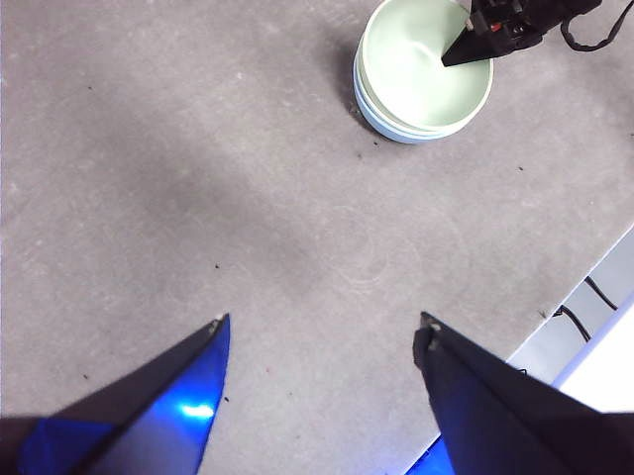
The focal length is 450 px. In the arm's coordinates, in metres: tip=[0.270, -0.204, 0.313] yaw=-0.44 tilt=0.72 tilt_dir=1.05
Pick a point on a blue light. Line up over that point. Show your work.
Blue light: pixel (203, 411)
Where the gripper would land: (301, 381)
Gap right in the picture ~ -0.027 m
Gap up in the picture ~ -0.022 m
Picture right, in the arm's axes = (cos(yaw), sin(yaw)) = (cos(-0.44), sin(-0.44)) = (0.905, -0.426)
Picture up, in the arm's axes = (-sin(yaw), cos(yaw)) = (0.426, 0.905)
Move = gap right * picture right + gap up * picture up = -0.027 * (0.905, -0.426) + (-0.022) * (0.426, 0.905) = (-0.034, -0.008) m
New position = tip + move = (0.270, -0.204) + (-0.034, -0.008) = (0.236, -0.212) m
Distance to move = sqrt((-0.034)**2 + (-0.008)**2) = 0.035 m
Lined up to begin with (within 0.02 m)? 0.035 >= 0.02, so no
